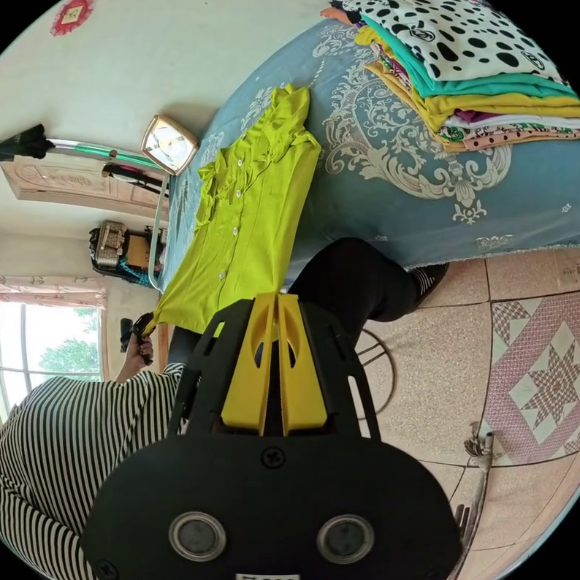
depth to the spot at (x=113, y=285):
244.4 centimeters
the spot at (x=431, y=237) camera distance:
31.2 centimeters
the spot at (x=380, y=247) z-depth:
38.2 centimeters
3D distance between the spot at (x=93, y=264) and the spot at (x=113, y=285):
70.8 centimeters
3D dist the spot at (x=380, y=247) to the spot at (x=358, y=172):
14.8 centimeters
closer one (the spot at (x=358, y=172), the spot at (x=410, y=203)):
the spot at (x=410, y=203)
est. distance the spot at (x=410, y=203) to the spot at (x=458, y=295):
56.4 centimeters
